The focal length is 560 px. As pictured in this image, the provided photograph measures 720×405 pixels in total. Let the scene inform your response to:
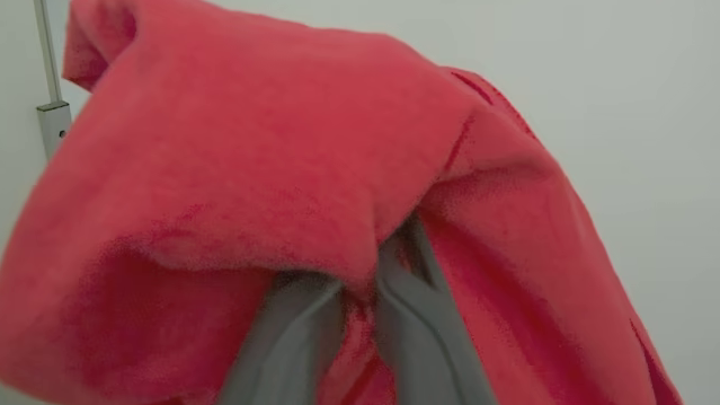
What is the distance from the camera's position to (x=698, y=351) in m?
0.566

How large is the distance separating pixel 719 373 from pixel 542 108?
0.317 meters

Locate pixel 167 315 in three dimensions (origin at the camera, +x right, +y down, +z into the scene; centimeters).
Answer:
(-2.8, 1.6, 8.4)

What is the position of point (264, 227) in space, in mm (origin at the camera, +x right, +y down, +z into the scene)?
(-13, 3, 76)

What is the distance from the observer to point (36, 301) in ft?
0.254

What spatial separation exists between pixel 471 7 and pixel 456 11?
0.016 meters

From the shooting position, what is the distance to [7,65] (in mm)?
691

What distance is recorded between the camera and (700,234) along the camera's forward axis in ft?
1.690

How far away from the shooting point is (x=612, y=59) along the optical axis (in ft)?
1.591

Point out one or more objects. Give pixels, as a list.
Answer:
- clothing (254, 167)

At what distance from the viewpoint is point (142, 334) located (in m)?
0.084

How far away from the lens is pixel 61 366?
0.080 metres

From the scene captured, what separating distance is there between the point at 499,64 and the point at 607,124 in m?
0.117

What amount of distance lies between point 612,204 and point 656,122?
9.4cm

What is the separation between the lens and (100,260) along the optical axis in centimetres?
7.6
